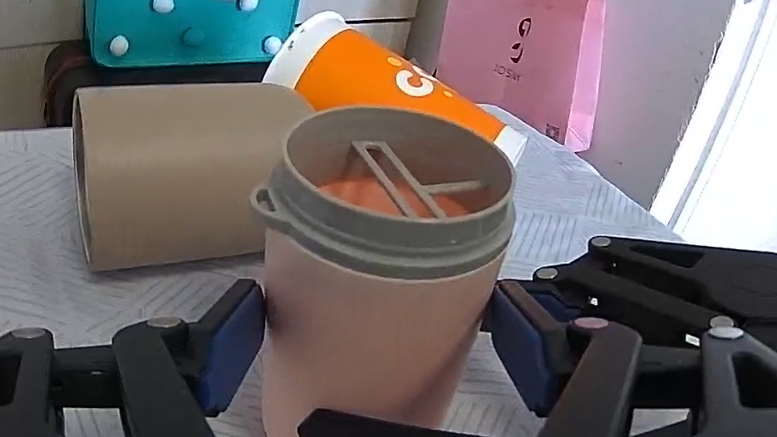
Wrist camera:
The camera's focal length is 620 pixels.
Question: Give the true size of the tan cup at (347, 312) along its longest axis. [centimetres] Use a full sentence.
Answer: Physically, the tan cup at (347, 312) is about 8.4 cm in length.

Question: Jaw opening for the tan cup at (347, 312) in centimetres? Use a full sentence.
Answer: The width across the tan cup at (347, 312) works out to 5.6 cm.

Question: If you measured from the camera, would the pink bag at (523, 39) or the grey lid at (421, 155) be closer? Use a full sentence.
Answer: Between the pink bag at (523, 39) and the grey lid at (421, 155), the one closer to the camera is the grey lid.

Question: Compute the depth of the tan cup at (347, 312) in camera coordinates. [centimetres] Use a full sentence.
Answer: The camera sees the tan cup at (347, 312) at a depth of 13.6 cm.

